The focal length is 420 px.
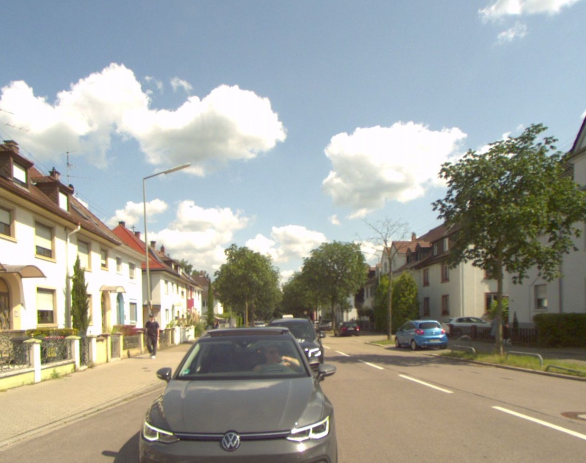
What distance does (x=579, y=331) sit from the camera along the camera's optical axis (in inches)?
751

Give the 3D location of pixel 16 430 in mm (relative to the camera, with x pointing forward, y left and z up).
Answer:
(5705, 4312, -3024)

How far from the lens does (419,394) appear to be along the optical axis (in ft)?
29.1

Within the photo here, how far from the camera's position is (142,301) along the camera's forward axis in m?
31.5

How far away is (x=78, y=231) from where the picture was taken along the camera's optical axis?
65.5 ft

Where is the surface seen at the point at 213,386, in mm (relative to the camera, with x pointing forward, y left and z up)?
(5257, 1072, -2038)

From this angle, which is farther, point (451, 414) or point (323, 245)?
point (323, 245)

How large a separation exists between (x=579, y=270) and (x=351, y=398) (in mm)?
20460

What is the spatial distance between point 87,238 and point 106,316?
5238 millimetres

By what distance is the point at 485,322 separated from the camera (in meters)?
30.6

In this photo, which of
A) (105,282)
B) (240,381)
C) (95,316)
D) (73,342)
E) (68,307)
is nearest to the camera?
(240,381)

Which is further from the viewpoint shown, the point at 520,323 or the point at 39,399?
the point at 520,323

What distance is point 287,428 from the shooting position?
316 centimetres

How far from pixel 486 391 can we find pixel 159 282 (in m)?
33.6

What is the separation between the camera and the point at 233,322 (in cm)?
6844

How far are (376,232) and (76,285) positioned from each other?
57.8 ft

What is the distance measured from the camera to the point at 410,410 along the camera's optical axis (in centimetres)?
733

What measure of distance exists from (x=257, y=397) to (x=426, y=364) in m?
12.8

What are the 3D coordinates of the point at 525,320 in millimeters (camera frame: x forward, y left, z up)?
(27668, -14595, -5786)

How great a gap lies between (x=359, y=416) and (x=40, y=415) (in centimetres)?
566

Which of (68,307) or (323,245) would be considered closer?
(68,307)

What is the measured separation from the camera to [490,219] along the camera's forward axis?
14.8m

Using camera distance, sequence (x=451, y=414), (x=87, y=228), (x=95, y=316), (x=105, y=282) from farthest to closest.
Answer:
(x=105, y=282) → (x=95, y=316) → (x=87, y=228) → (x=451, y=414)
